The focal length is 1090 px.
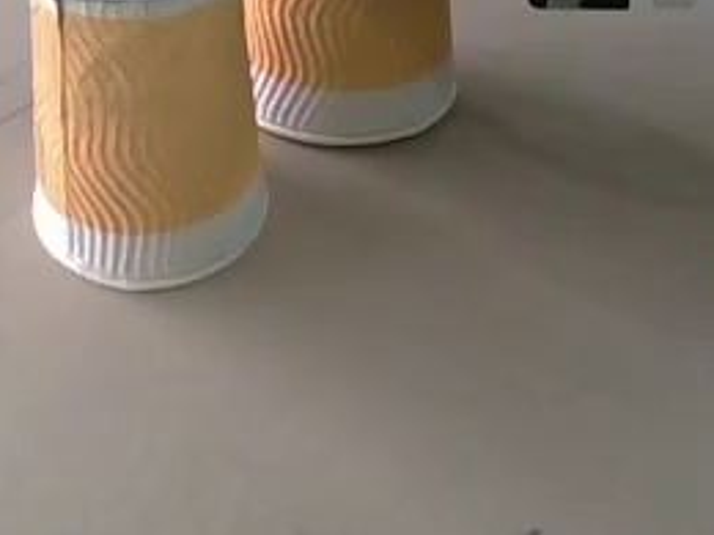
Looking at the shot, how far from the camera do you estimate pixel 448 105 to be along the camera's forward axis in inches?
14.11

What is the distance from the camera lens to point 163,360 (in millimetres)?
274

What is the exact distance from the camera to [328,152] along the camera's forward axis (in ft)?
1.12

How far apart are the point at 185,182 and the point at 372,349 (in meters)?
0.07

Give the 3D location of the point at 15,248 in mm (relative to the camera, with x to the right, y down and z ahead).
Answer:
(-96, -6, 298)

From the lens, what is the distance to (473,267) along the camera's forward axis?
12.13 inches

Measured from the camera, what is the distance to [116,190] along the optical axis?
0.927 feet

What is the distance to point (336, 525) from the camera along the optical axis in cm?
24.5

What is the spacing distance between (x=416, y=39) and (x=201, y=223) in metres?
0.09

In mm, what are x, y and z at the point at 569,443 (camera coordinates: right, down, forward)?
(50, 42, 268)

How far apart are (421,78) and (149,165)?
0.10 m

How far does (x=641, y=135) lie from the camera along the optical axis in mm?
359

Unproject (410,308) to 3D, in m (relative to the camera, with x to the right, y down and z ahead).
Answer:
(0.014, 0.011, 0.295)

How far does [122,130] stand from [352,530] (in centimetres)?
11.4

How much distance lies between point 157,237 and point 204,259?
0.60 inches

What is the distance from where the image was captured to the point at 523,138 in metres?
0.35

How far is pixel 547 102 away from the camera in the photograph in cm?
36.9

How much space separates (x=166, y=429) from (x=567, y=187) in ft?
0.48
